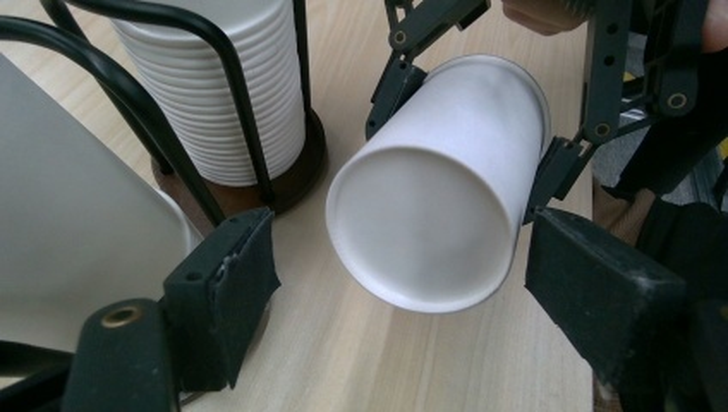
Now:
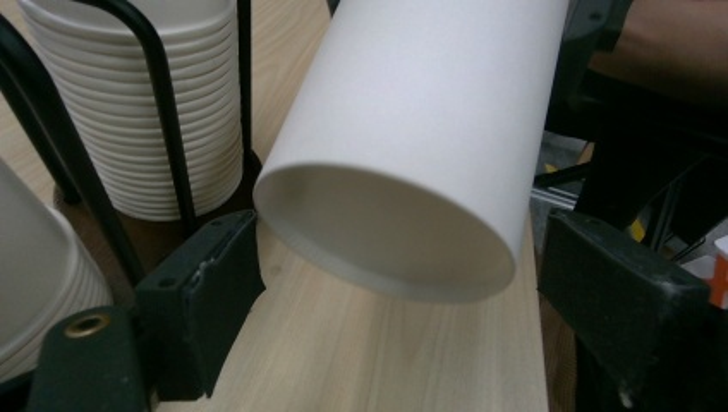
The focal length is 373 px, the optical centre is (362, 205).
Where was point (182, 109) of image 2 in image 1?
[253, 93]
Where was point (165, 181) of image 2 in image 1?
[242, 155]
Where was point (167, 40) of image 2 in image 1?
[236, 38]
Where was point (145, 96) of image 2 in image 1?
[221, 88]
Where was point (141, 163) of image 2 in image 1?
[221, 143]
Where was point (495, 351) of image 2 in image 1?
hidden
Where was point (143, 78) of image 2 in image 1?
[218, 73]
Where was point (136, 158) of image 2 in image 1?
[217, 139]
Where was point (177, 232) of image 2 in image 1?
[256, 195]
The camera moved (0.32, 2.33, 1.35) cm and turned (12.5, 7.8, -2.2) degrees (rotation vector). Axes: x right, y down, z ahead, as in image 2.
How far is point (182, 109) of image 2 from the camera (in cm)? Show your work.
In image 1: (253, 93)
Lens distortion: small
With the camera's turn undone = (253, 93) rotated by (-12.5, -7.8, 2.2) degrees = (204, 169)
Parallax in y = 169 - 109 = 60 px
Pixels from centre = 169 - 205 = -36 px
Depth = (focal length * move down - pixels from centre * move ahead) / parallax = (373 * 2.33 - (-36) * 1.35) / 60 = (869.09 - (-48.6)) / 60 = 917.69 / 60 = 15.3 cm
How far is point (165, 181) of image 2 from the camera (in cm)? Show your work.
In image 1: (242, 155)
Lens distortion: small
With the camera's turn undone = (242, 155) rotated by (-12.5, -7.8, 2.2) degrees = (185, 231)
Parallax in y = 231 - 181 = 50 px
Pixels from centre = 231 - 205 = 26 px
Depth = (focal length * move down - pixels from centre * move ahead) / parallax = (373 * 2.33 - 26 * 1.35) / 50 = (869.09 - 35.1) / 50 = 833.99 / 50 = 16.7 cm
